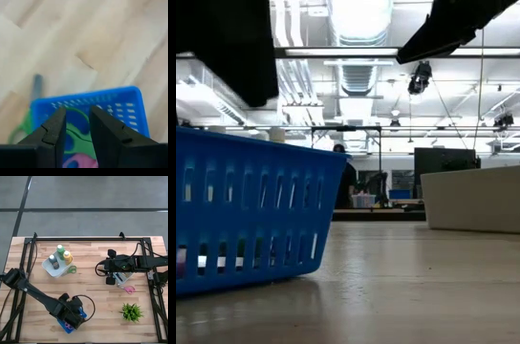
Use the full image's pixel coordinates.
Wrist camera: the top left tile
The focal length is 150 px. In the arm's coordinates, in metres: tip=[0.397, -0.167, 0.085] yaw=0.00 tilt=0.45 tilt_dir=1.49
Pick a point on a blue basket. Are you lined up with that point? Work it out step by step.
Blue basket: pixel (125, 109)
Where the gripper would land: (71, 107)
Offset right in the image ≈ 0.066 m
Offset up in the image ≈ -0.003 m
Image right, in the arm's axes = (cos(yaw), sin(yaw)) = (cos(0.00), sin(0.00)) = (1.000, 0.000)
Image up, in the arm's axes = (-sin(yaw), cos(yaw)) = (0.000, 1.000)
Move = offset right · image right + offset up · image up = 0.066 · (1.000, 0.000) + (-0.003) · (0.000, 1.000) = (0.066, -0.003) m
New position = tip + move = (0.397, -0.167) + (0.066, -0.003) = (0.463, -0.170) m
Length of the move = √(0.066² + (-0.003)²) = 0.066 m
Lined up (within 0.02 m)? 0.066 ≥ 0.02, so no
